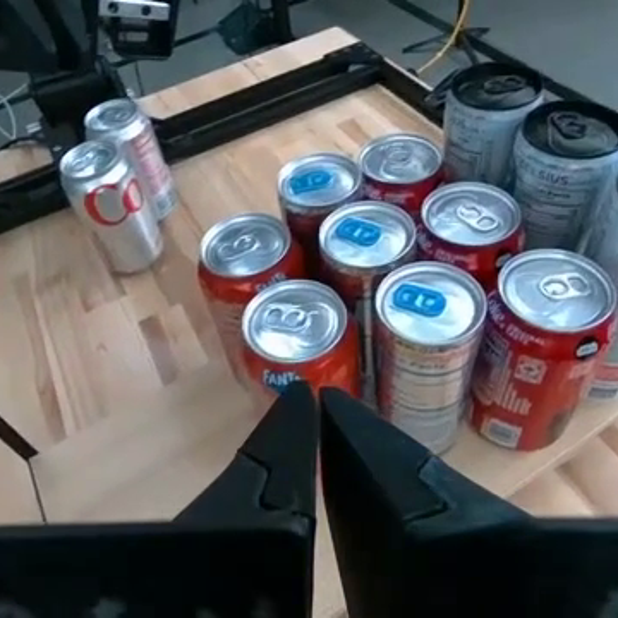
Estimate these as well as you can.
<question>A card covers exactly one half of the image, right or left. Which half must it be if the silver-topped can located at (430, 297) is showing?
Options: right | left</question>
<answer>left</answer>
<question>If a second camera were placed far out along the first camera's view direction, facing back at it, which object would it see as more distant, the silver Diet Coke can located at (102, 189) or the silver-topped can located at (430, 297)?
Options: the silver Diet Coke can | the silver-topped can</question>
<answer>the silver-topped can</answer>
<question>A scanner reads this picture one horizontal line at a time, beginning with the bottom line. Which of the silver-topped can located at (430, 297) or the Coca-Cola can located at (399, 157) does it reach first?
Options: the silver-topped can | the Coca-Cola can</question>
<answer>the silver-topped can</answer>
<question>Which way, left or right in the image, would the silver Diet Coke can located at (102, 189) be shoved if the silver-topped can located at (430, 297) were pushed straight into it?
Options: left | right</question>
<answer>left</answer>
<question>A caption banner slides in from one edge of the photo. From which edge, top or bottom, must it come to cover the Coca-Cola can located at (399, 157) before the orange can located at (301, 335)?
Options: top | bottom</question>
<answer>top</answer>
<question>Suppose the robot picks up the silver Diet Coke can located at (102, 189), then the orange can located at (301, 335). Which way does its hand move between the picks, right or left?
Options: left | right</question>
<answer>right</answer>
